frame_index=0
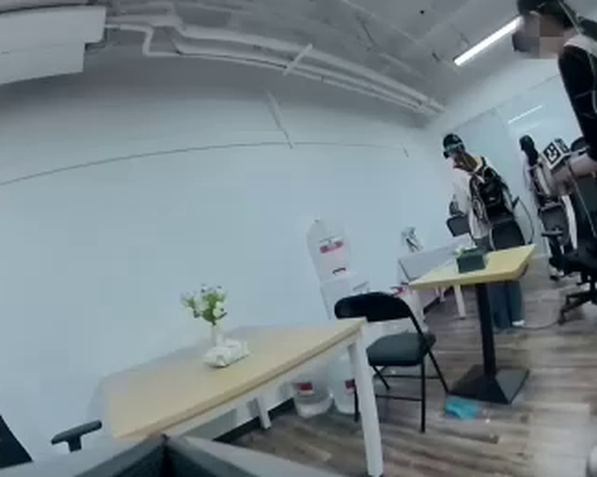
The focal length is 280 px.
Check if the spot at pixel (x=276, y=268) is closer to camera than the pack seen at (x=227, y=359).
Nope
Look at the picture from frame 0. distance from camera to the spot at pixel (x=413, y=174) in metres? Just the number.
4.07
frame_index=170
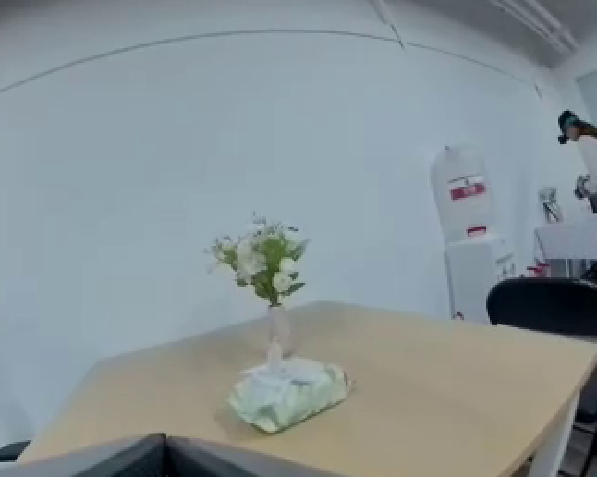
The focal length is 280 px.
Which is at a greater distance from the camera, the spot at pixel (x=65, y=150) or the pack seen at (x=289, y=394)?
spot at pixel (x=65, y=150)
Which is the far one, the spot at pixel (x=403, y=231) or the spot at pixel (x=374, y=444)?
spot at pixel (x=403, y=231)
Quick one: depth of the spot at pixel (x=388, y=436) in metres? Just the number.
0.30
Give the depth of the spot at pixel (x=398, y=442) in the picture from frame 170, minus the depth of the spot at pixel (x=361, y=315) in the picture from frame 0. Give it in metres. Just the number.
-1.22
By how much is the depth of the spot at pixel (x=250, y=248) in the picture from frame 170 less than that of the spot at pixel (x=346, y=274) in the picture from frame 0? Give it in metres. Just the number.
1.61
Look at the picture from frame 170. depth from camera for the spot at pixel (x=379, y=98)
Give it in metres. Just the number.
1.56
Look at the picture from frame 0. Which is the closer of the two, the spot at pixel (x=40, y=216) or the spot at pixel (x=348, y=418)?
spot at pixel (x=40, y=216)
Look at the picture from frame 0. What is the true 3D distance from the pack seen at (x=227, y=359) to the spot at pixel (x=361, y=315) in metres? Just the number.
0.84
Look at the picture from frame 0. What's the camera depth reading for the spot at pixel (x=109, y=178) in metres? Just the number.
1.51
